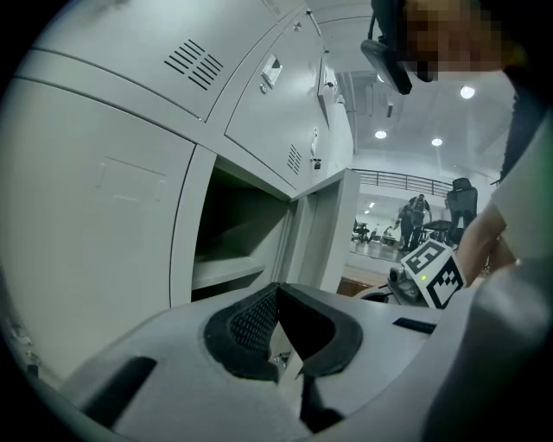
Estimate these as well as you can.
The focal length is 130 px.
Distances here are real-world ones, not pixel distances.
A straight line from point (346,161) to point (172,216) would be 990 millimeters long.
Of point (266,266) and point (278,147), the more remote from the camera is point (266,266).
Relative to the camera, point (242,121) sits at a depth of 170 millimeters.
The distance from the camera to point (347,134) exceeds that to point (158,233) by 707 millimeters.
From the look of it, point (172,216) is 118 millimeters from the camera.
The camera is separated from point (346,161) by 796 millimeters.
